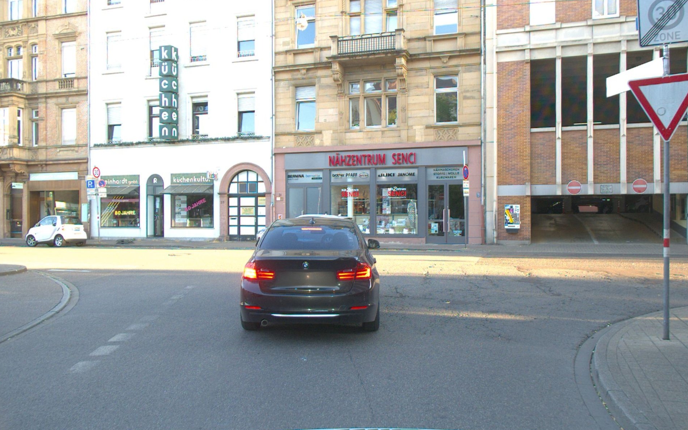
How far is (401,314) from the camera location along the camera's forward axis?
868cm

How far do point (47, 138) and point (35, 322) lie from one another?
3025 centimetres

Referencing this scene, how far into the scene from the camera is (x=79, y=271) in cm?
1589

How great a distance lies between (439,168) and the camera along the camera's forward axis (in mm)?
27637

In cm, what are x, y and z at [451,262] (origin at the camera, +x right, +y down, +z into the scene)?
(300, 127, 1627)

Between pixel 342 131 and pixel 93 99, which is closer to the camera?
pixel 342 131

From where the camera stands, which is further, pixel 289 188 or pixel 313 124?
pixel 313 124

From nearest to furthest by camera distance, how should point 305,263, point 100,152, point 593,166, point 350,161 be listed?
point 305,263, point 593,166, point 350,161, point 100,152

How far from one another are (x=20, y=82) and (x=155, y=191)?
10.7 meters

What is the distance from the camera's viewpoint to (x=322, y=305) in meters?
6.74

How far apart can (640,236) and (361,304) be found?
79.5ft

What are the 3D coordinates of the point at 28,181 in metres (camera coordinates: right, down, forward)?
(-19.10, -1.97, 35.57)

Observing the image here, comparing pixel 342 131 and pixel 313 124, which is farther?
pixel 313 124

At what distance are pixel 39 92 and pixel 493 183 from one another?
27.2 meters

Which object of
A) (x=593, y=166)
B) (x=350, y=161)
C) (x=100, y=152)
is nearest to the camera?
(x=593, y=166)

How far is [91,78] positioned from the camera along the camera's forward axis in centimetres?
3401

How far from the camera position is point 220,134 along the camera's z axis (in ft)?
103

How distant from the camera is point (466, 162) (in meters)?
27.1

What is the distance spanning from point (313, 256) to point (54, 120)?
33.3 metres

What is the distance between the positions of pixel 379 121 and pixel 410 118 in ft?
21.6

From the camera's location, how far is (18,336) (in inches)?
304

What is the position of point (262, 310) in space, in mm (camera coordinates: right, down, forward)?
(-941, 1052, 6739)

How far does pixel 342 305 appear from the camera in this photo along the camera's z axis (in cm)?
668
